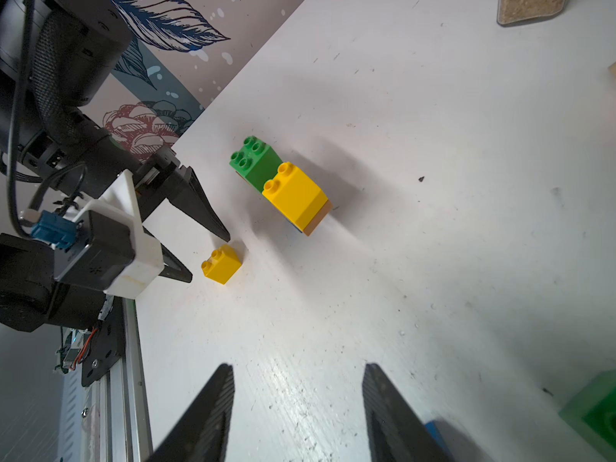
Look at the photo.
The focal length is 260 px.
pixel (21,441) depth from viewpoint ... 0.337 metres
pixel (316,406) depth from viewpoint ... 0.197 metres
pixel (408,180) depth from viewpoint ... 0.242 metres
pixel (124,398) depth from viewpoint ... 0.287 metres
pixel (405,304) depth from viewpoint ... 0.200 metres
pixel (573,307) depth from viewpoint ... 0.160 metres
